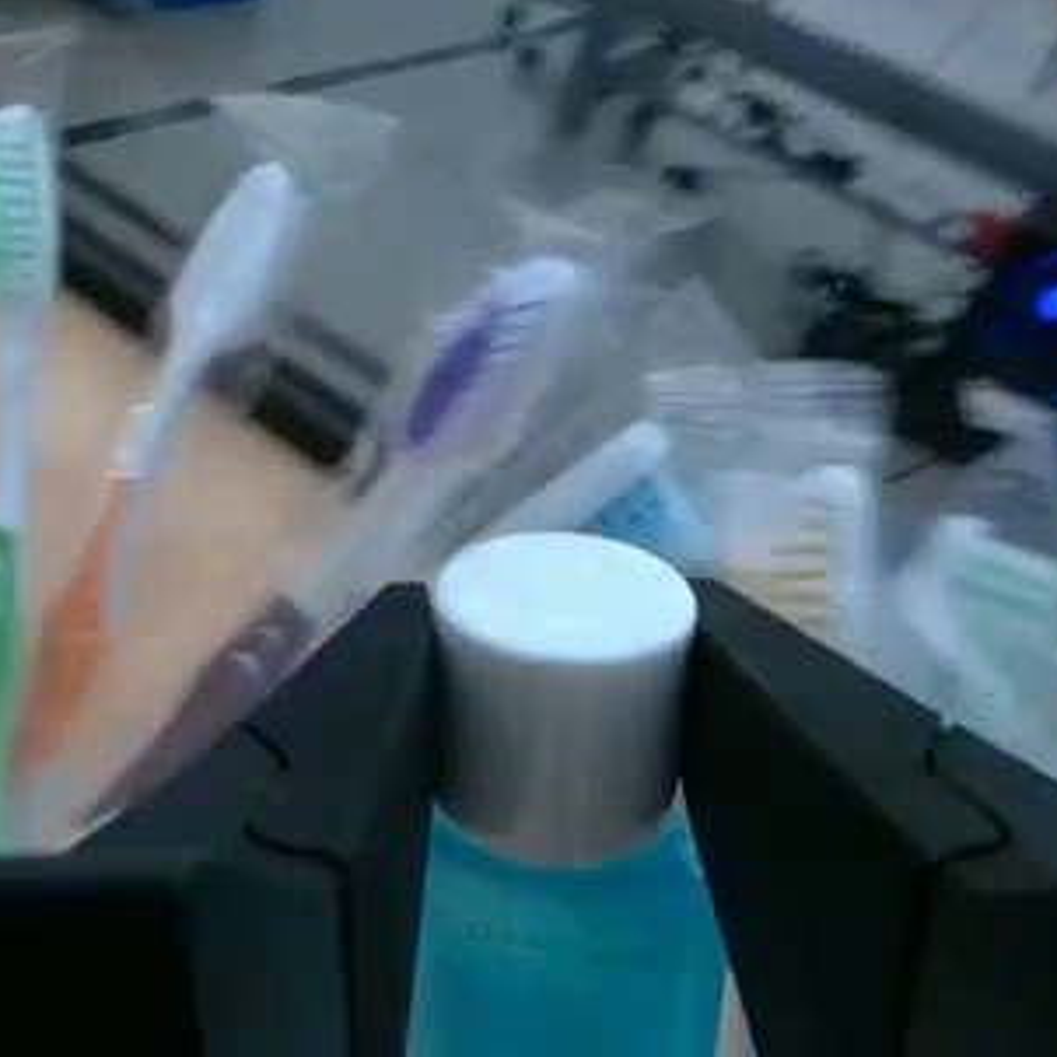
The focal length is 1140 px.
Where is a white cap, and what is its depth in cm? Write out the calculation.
Pixel: (561, 607)
Edges: (565, 533), (565, 862)
Size in the image = 862 − 533 = 329 px
Real size ≈ 2.8 cm
Distance = focal length × real size / size in the image = 1140 × 2.8 / 329 = 9.7 cm
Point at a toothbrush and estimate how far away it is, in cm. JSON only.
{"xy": [8, 194], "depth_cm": 17.3}
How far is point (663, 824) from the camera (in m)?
0.099
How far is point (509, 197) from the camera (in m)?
2.513
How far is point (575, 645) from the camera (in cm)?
9.1
